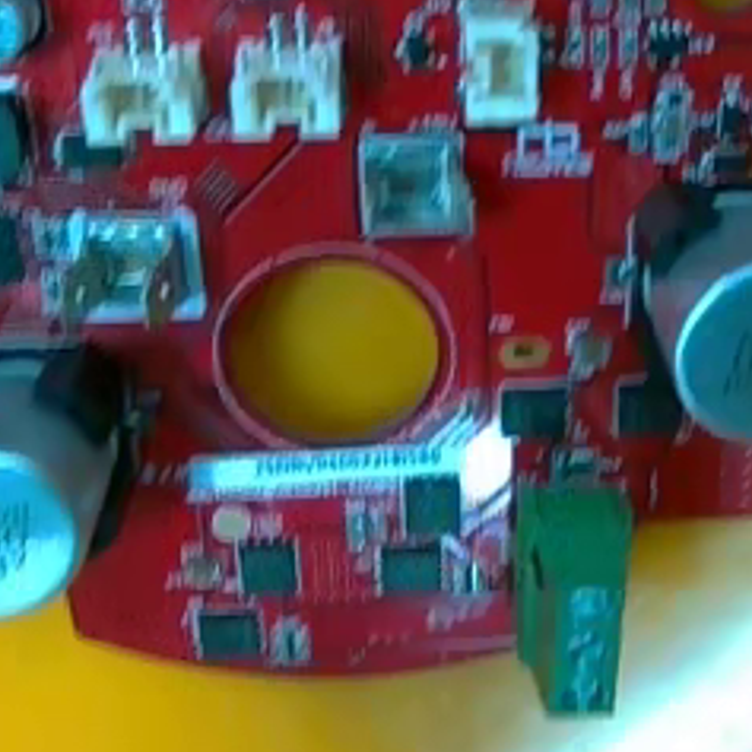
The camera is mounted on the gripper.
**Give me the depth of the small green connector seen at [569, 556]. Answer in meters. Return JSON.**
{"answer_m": 0.110}

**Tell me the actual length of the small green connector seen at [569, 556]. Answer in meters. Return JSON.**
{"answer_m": 0.020}

